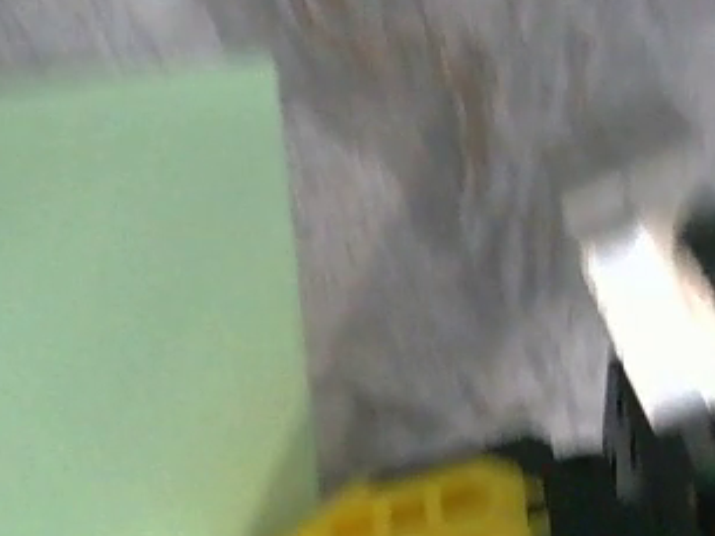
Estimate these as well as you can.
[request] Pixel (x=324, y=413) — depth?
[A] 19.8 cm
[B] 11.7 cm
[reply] [A]
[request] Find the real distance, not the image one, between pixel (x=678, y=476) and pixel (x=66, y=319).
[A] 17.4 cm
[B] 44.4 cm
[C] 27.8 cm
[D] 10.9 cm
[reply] [D]
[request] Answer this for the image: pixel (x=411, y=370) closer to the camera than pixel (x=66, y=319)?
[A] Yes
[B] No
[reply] [B]
